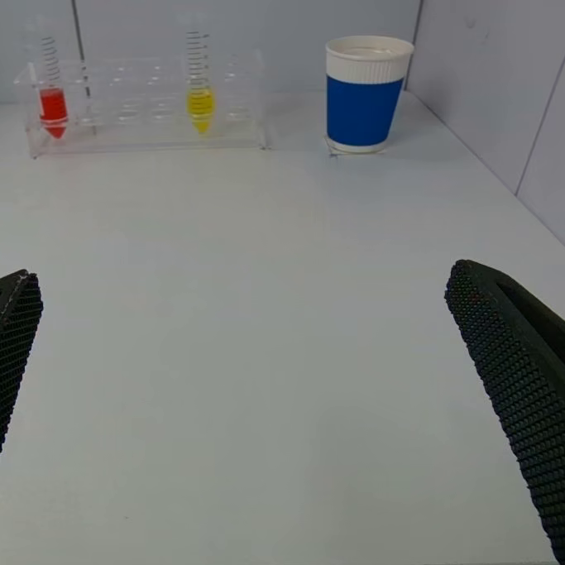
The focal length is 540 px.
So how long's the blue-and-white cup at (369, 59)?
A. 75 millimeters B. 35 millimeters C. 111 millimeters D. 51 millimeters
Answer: C.
